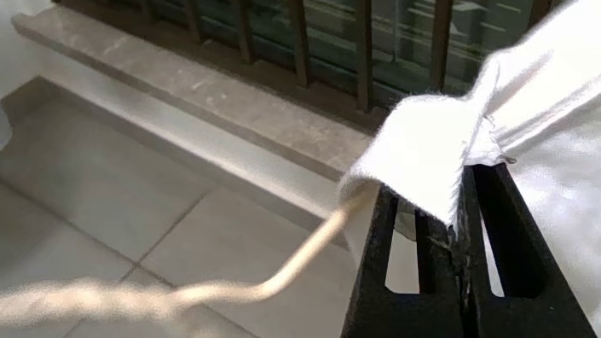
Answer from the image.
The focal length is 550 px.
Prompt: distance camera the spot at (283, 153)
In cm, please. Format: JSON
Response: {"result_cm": 104.8}

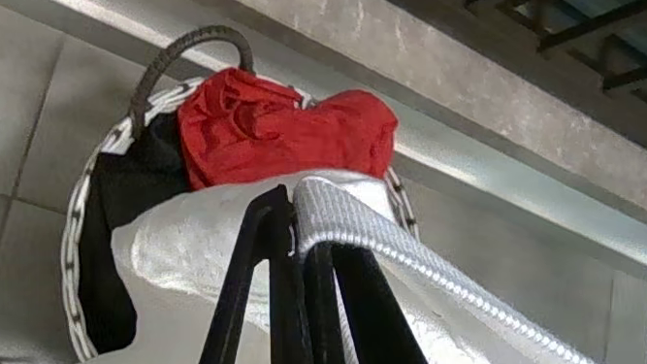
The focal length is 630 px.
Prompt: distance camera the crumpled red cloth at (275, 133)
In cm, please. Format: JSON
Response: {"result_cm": 58.4}

